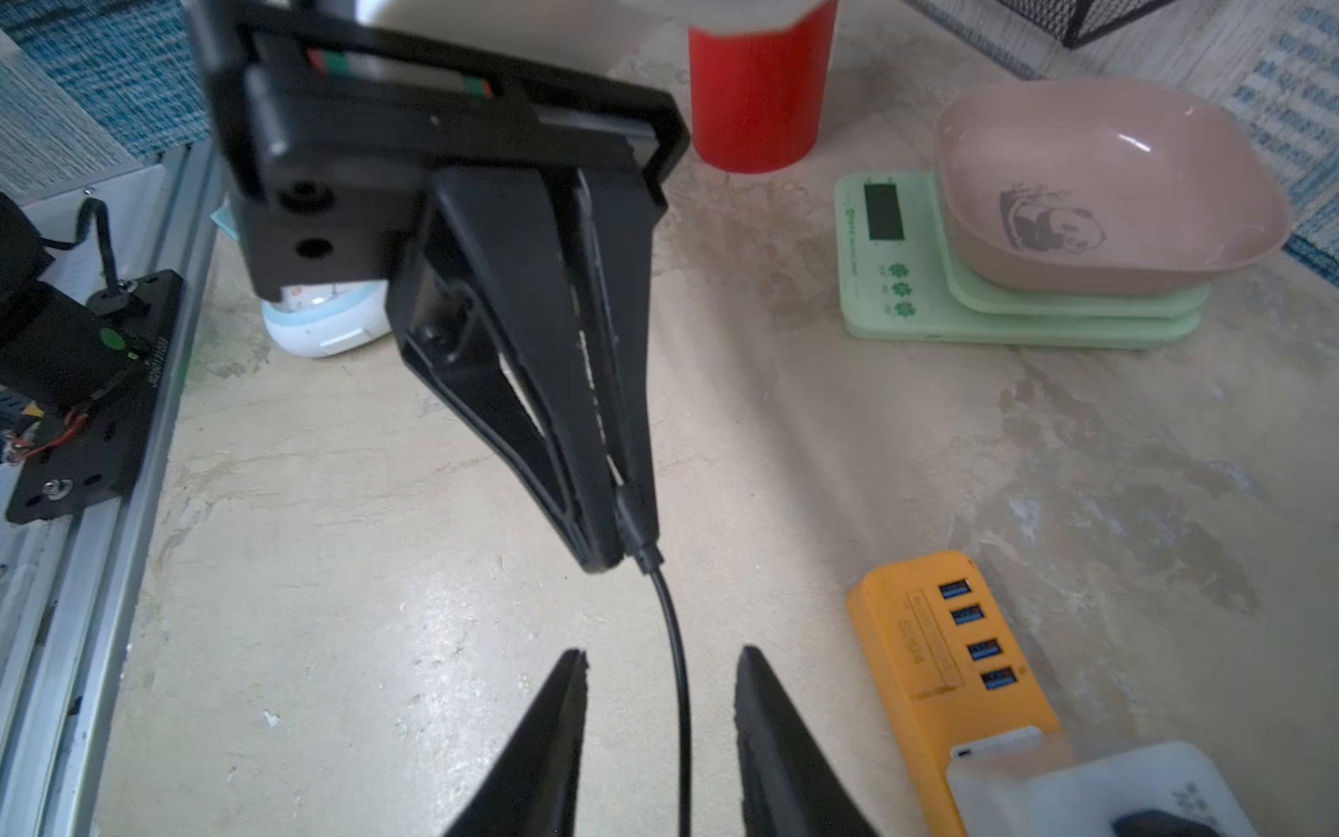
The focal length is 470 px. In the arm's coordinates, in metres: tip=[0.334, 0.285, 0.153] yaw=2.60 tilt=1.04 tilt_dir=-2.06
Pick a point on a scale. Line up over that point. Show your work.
Scale: pixel (1014, 323)
Where the gripper would land: (690, 716)
Gap right in the image ≈ 0.187 m
Gap up in the image ≈ 0.176 m
Image right, in the arm's axes = (cos(yaw), sin(yaw)) = (cos(2.60), sin(2.60)) = (-0.857, 0.516)
Image up, in the arm's axes = (-sin(yaw), cos(yaw)) = (-0.516, -0.857)
Move = gap right × image right + gap up × image up = 0.187 × (-0.857, 0.516) + 0.176 × (-0.516, -0.857) = (-0.251, -0.054) m
Goal = tip + move = (0.334, 0.285) + (-0.251, -0.054) = (0.083, 0.231) m
Distance to move = √((-0.251)² + (-0.054)²) = 0.257 m
Lined up before the move (within 0.02 m)? 0.257 ≥ 0.02, so no
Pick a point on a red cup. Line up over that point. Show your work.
Red cup: pixel (758, 93)
Where the gripper would land: (690, 716)
Gap right in the image ≈ 0.059 m
Gap up in the image ≈ 0.355 m
Image right, in the arm's axes = (cos(yaw), sin(yaw)) = (cos(2.60), sin(2.60)) = (-0.857, 0.516)
Image up, in the arm's axes = (-sin(yaw), cos(yaw)) = (-0.516, -0.857)
Move = gap right × image right + gap up × image up = 0.059 × (-0.857, 0.516) + 0.355 × (-0.516, -0.857) = (-0.234, -0.274) m
Goal = tip + move = (0.334, 0.285) + (-0.234, -0.274) = (0.100, 0.011) m
Distance to move = √((-0.234)² + (-0.274)²) = 0.360 m
Lined up before the move (within 0.02 m)? 0.360 ≥ 0.02, so no
